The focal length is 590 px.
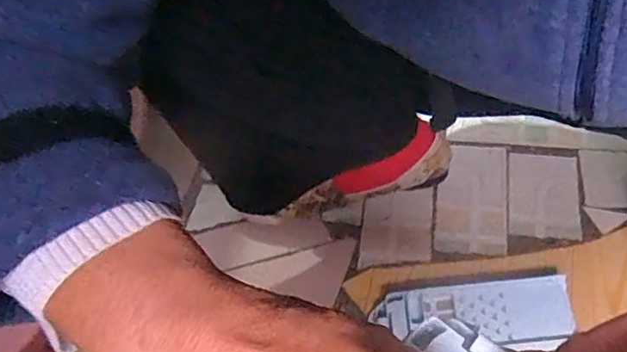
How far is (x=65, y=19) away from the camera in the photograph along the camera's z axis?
0.872ft

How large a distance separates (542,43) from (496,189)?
0.45 metres

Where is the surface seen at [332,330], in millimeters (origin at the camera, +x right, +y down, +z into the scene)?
(7, 53, 207)

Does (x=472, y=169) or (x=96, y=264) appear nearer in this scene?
(x=96, y=264)

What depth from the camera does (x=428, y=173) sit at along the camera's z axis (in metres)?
0.63

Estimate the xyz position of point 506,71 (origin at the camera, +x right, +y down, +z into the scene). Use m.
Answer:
(0.082, -0.044, 0.240)

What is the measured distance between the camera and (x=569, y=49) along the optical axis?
216mm

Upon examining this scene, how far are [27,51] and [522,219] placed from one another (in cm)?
51.0

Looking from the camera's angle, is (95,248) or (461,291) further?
(461,291)

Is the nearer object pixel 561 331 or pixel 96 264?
pixel 96 264

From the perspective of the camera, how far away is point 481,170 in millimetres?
660

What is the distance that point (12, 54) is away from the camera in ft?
0.86

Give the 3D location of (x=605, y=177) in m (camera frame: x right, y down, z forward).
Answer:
(0.325, 0.002, 0.626)

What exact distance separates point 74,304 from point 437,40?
0.17 meters

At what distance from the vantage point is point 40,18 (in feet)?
0.86

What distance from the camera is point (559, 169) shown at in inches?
25.40

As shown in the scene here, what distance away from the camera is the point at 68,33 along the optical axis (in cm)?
26.8

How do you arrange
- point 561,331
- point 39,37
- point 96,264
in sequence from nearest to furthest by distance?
point 96,264
point 39,37
point 561,331

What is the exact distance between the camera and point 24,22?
0.854 feet

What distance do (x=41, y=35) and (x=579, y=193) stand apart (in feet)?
1.80

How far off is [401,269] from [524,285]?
123 millimetres

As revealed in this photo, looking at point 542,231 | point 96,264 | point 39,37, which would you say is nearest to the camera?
point 96,264

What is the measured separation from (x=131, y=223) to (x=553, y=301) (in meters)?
0.45
